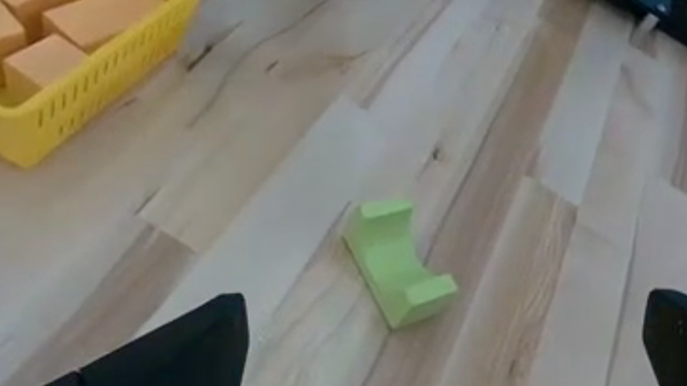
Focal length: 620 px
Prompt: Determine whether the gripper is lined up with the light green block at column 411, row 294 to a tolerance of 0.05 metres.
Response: nope

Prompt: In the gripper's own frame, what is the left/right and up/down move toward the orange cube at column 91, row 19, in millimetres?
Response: The gripper should go 167 millimetres left and 42 millimetres up.

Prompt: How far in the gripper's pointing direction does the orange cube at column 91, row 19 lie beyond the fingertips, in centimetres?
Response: 23.6 centimetres more.

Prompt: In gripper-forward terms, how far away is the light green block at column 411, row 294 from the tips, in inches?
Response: Still 6.6 inches.

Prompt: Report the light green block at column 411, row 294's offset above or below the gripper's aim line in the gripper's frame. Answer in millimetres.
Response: It's 81 millimetres down.

